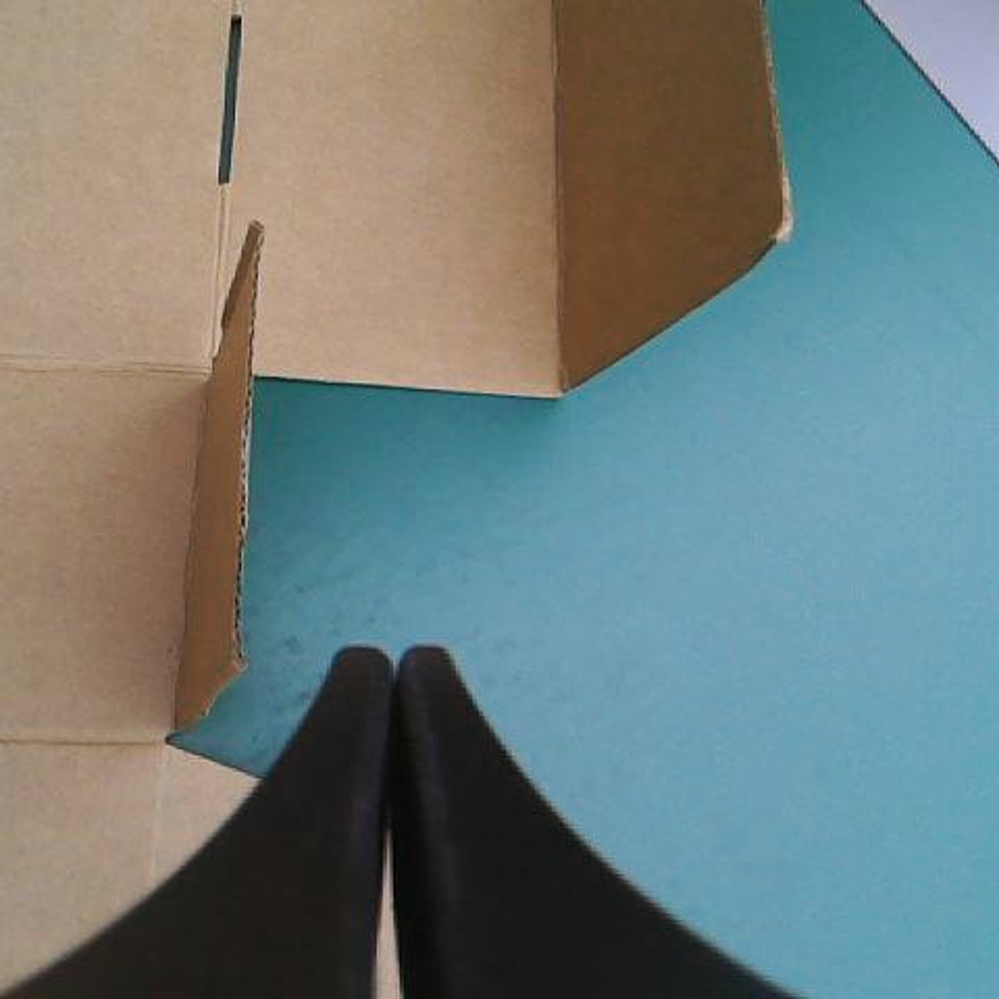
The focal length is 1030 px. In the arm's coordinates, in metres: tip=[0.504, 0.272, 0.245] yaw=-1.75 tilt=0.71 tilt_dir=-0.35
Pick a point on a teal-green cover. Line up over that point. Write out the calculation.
Teal-green cover: at (716, 623)
Where the gripper would land: (293, 769)
Gap right in the image: about 0.115 m
Gap up in the image: about 0.041 m
Image right, in the arm's axes = (cos(yaw), sin(yaw)) = (cos(-1.75), sin(-1.75)) = (-0.178, -0.984)
Image up, in the arm's axes = (-sin(yaw), cos(yaw)) = (0.984, -0.178)
Move = gap right * image right + gap up * image up = 0.115 * (-0.178, -0.984) + 0.041 * (0.984, -0.178) = (0.020, -0.120) m
New position = tip + move = (0.504, 0.272) + (0.020, -0.120) = (0.524, 0.152) m
Length of the move = sqrt(0.020^2 + (-0.120)^2) = 0.122 m
Lined up before moving (within 0.02 m)? 0.122 >= 0.02, so no
